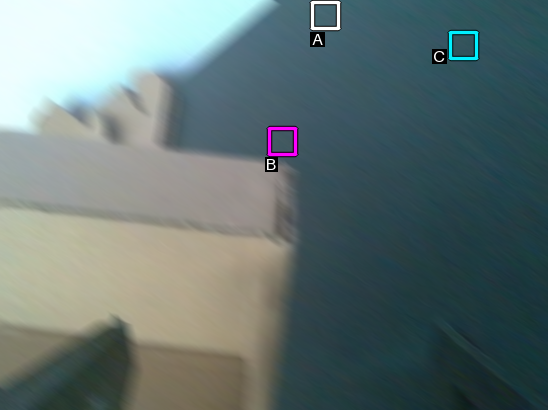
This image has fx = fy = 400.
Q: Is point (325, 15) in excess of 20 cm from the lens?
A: yes
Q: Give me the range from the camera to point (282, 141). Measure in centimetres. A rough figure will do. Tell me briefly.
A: Seen from the camera, point (282, 141) lies at a depth of 32 cm.
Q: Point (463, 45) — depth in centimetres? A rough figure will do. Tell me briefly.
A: Seen from the camera, point (463, 45) lies at a depth of 25 cm.
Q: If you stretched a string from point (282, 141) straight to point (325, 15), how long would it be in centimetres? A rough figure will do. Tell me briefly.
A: A straight line from point (282, 141) to point (325, 15) would be 14 cm long.
